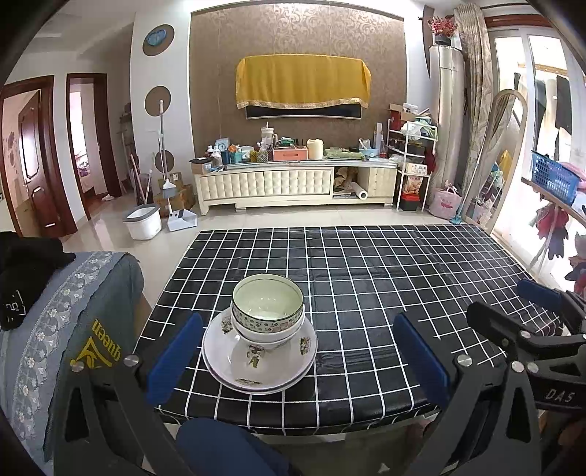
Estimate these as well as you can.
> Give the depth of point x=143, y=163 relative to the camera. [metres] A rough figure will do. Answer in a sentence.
The distance between the lens and point x=143, y=163 is 1.8 meters.
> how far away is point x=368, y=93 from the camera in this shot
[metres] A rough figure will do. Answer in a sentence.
The camera sees point x=368, y=93 at a depth of 1.6 meters.
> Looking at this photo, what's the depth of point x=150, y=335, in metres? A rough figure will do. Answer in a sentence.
Measured from the camera, point x=150, y=335 is 0.4 meters away.
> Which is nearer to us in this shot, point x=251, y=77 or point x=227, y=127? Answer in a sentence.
Between point x=227, y=127 and point x=251, y=77, the nearer to the camera turns out to be point x=251, y=77.
